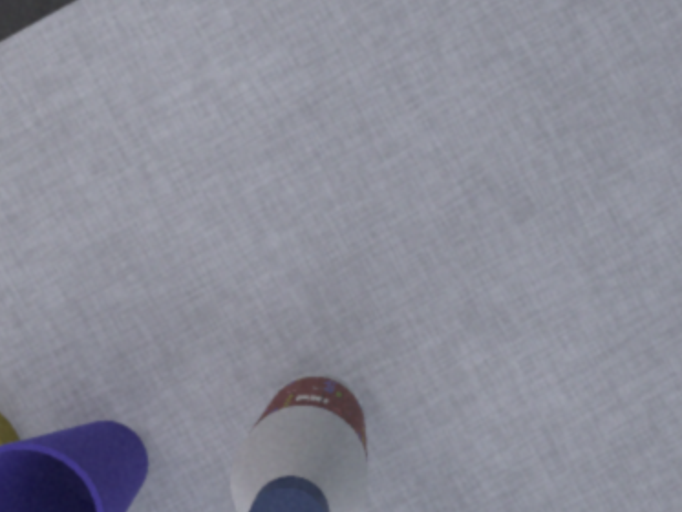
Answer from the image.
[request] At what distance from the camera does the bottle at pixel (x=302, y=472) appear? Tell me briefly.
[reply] The bottle at pixel (x=302, y=472) lies at roughly 227 millimetres from the camera.
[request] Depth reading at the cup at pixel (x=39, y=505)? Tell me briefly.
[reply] Looking through the camera, the cup at pixel (x=39, y=505) is about 337 millimetres away.
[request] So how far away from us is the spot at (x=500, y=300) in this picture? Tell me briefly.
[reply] Measured from the camera, the spot at (x=500, y=300) is 366 millimetres away.
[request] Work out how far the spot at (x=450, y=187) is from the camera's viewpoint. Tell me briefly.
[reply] Measured from the camera, the spot at (x=450, y=187) is 369 millimetres away.
